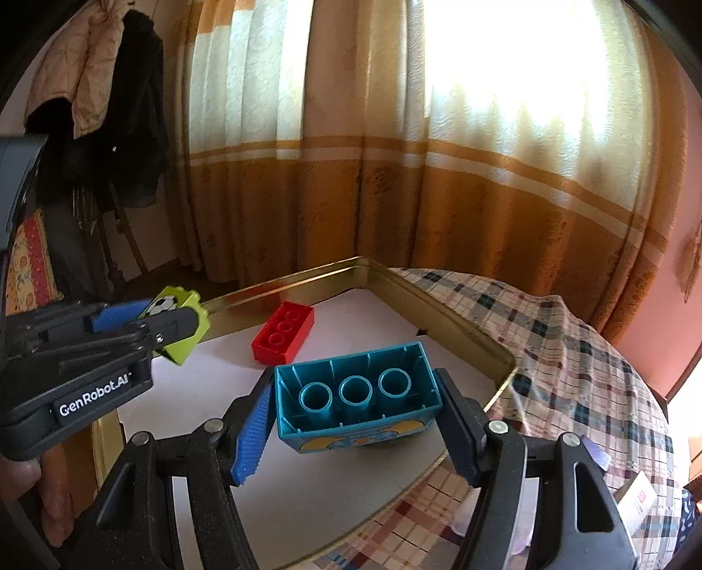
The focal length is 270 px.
| the checked cloth @ (571, 351) depth value | 244 mm |
| the long teal brick @ (358, 393) camera depth | 107 mm |
| more distant: the point at (292, 479) or the red brick @ (284, 331) | The red brick @ (284, 331) |
| farther from viewpoint the point at (526, 409) vs the point at (315, 498) | The point at (526, 409) |
| camera depth of the tray @ (443, 320) | 235 mm |
